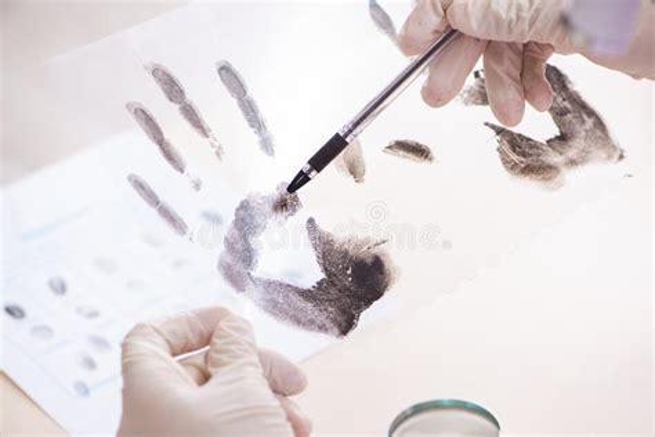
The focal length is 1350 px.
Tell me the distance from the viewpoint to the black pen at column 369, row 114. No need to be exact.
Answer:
approximately 62 centimeters
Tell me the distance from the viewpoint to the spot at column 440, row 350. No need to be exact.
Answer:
approximately 64 centimeters
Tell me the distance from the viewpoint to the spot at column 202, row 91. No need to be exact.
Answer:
approximately 66 centimeters
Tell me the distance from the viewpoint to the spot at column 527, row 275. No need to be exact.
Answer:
approximately 66 centimeters
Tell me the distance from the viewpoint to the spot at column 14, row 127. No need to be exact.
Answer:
approximately 79 centimeters
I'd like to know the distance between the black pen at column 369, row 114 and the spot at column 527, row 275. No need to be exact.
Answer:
approximately 12 centimeters
